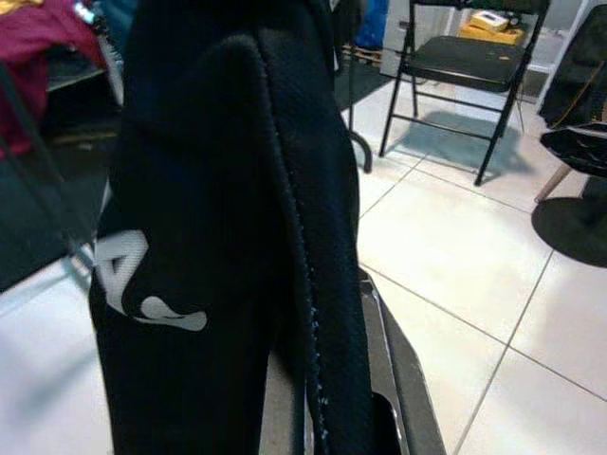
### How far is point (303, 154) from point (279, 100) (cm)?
1.0 cm

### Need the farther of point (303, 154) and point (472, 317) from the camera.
Point (472, 317)

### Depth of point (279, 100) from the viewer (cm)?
6.5 cm

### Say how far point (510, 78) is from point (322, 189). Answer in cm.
140.4 cm

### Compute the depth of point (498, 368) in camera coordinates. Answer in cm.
90.0 cm

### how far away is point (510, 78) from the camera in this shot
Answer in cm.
121.8 cm

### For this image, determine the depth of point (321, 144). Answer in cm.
6.6 cm

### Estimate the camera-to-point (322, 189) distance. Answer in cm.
6.4 cm

